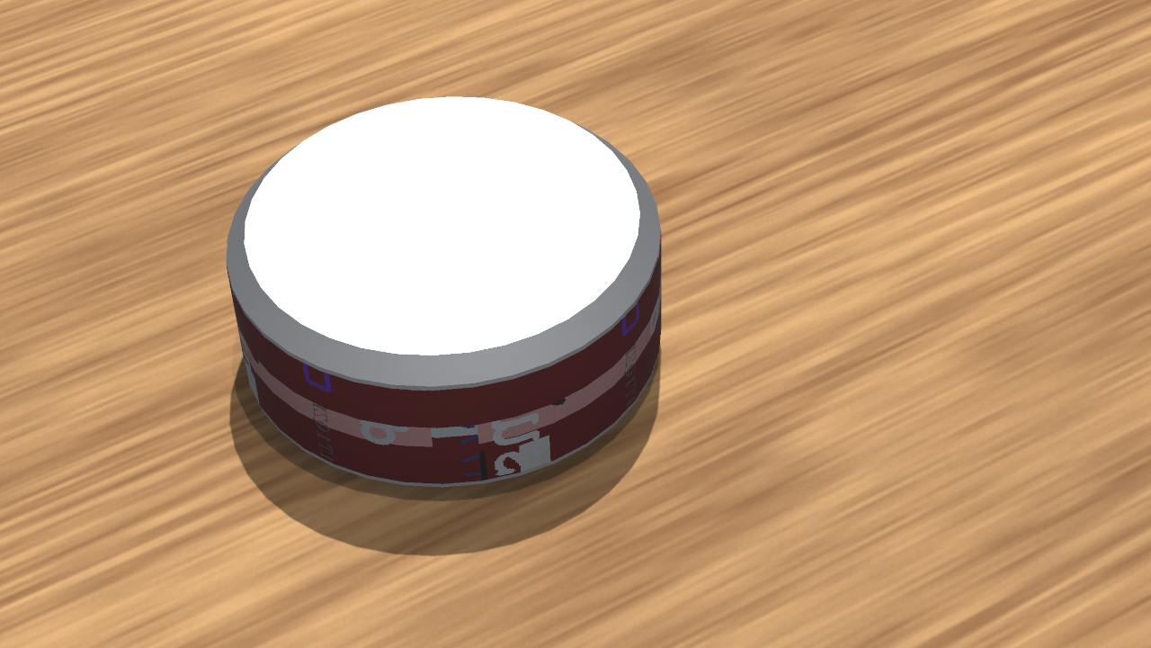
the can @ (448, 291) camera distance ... 40.7 centimetres.
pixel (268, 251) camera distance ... 41.7 centimetres.
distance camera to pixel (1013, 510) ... 41.0 centimetres.
